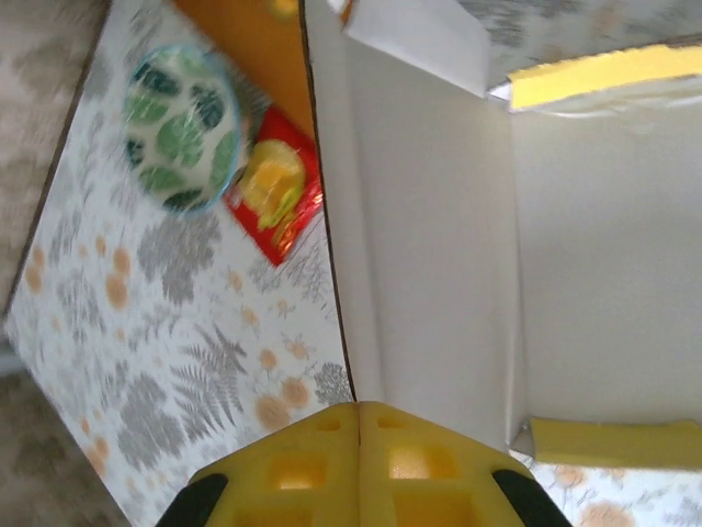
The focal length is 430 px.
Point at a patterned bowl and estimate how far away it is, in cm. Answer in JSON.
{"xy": [181, 107], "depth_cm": 35.8}
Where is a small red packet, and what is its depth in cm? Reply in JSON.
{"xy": [274, 200], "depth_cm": 33.7}
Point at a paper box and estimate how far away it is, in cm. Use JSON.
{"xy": [518, 247], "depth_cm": 24.7}
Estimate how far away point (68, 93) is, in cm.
45.5
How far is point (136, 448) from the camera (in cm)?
53.4
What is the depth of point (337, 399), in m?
0.37
